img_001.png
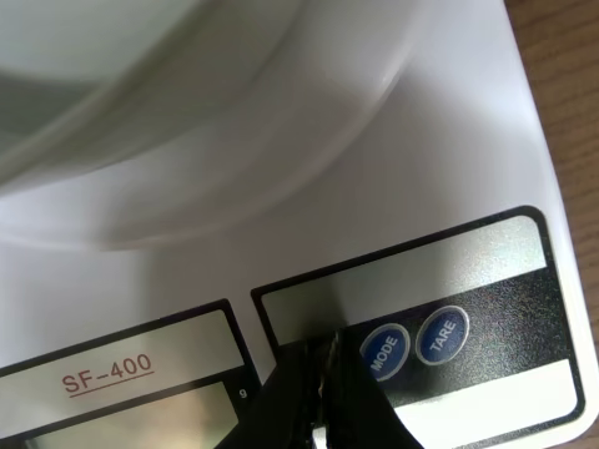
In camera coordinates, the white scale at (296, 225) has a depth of 9.1 centimeters.
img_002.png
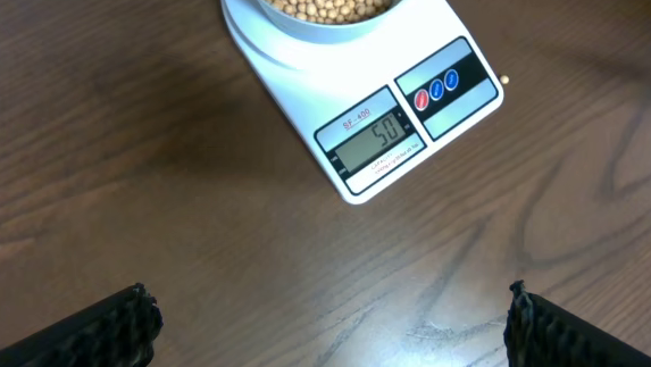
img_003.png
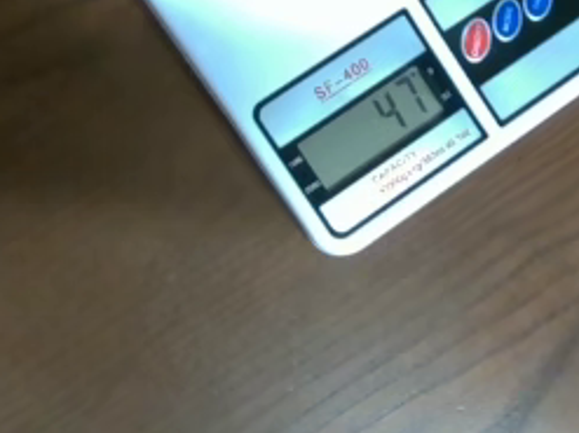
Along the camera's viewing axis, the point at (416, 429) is 27.5 centimeters out.
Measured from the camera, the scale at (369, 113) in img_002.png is 26.8 centimeters away.
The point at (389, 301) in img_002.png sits 27.3 centimeters from the camera.
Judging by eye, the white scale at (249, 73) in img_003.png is 26.2 centimeters from the camera.
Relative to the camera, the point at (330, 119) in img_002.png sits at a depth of 26.4 centimeters.
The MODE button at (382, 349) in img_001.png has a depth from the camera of 9.4 centimeters.
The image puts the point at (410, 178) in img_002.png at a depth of 28.5 centimeters.
